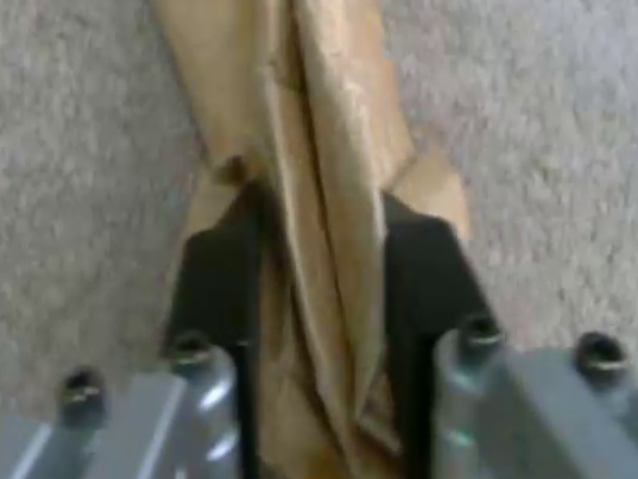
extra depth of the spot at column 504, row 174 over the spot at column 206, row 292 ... 7 centimetres
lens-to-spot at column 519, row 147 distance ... 17 centimetres
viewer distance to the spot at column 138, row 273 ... 14 centimetres
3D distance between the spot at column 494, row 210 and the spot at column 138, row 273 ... 10 centimetres
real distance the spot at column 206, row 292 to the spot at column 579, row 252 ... 12 centimetres
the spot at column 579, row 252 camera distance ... 17 centimetres
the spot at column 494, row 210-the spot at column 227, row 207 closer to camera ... The spot at column 227, row 207
